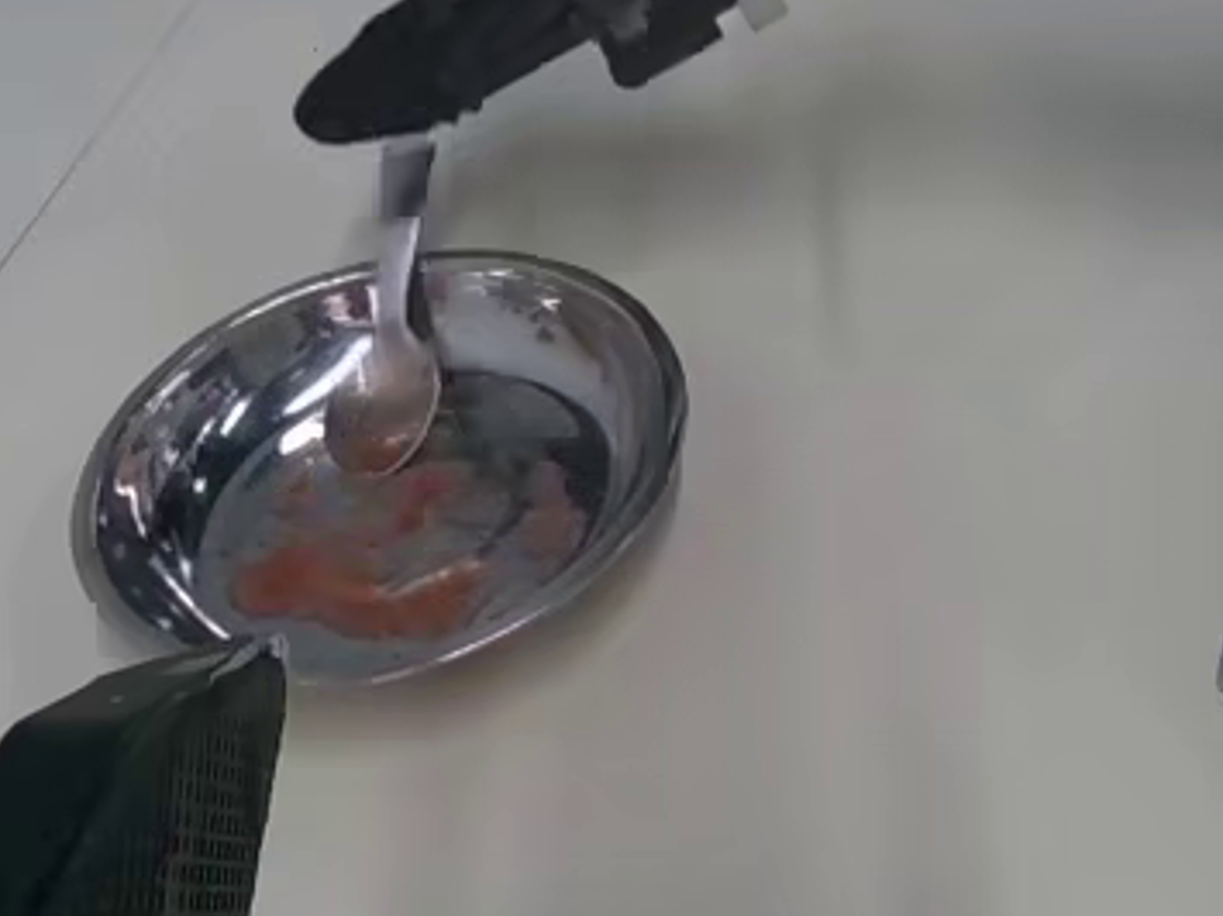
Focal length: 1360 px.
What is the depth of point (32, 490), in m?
0.354
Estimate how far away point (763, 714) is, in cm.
26.7
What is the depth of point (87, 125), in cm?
50.0
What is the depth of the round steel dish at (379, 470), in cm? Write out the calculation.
True size ~ 13.8 cm
Edge pixels: (83, 582), (676, 359)
Apparent size = sqrt((676 - 83)**2 + (582 - 359)**2) = 634 px
Depth = focal length * true size / apparent size = 1360 * 13.8 / 634 = 29.6 cm
